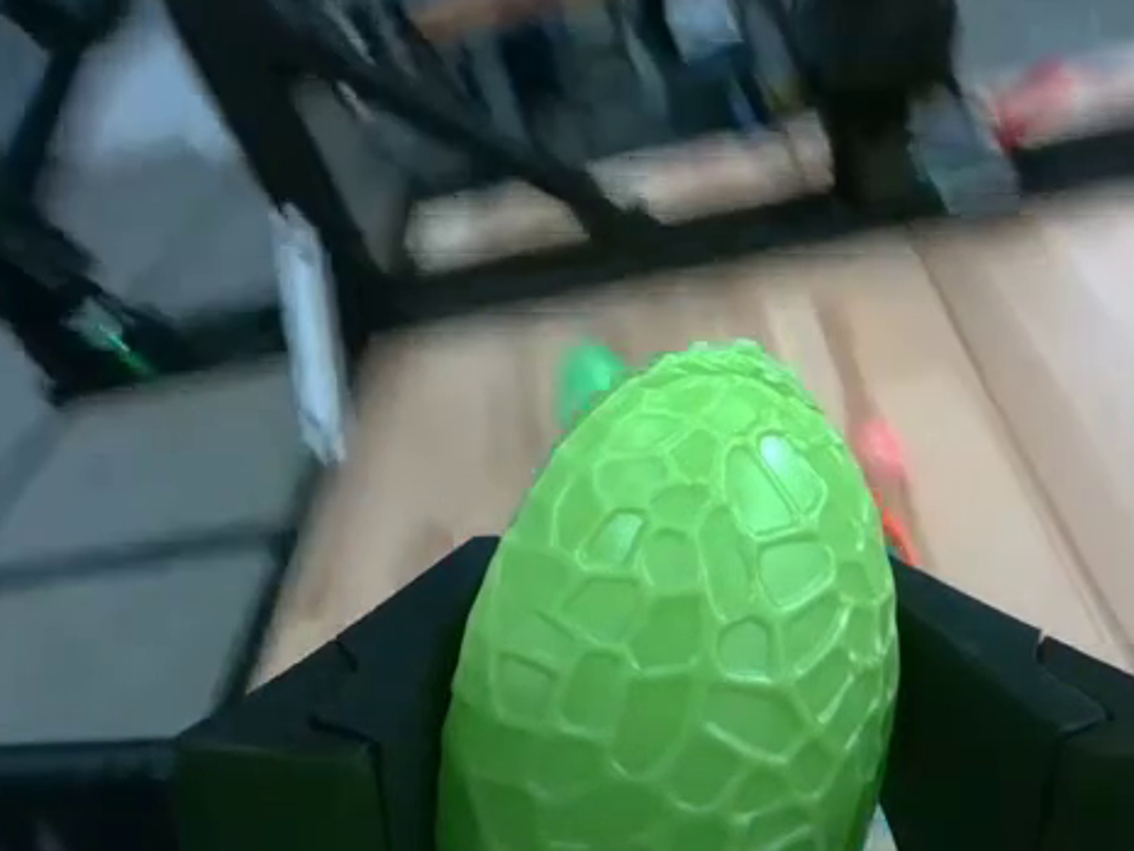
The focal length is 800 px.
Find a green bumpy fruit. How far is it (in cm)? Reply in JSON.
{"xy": [666, 732], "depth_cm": 6.8}
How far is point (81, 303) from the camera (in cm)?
59.1
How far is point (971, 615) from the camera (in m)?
0.08
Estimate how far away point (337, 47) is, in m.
0.45
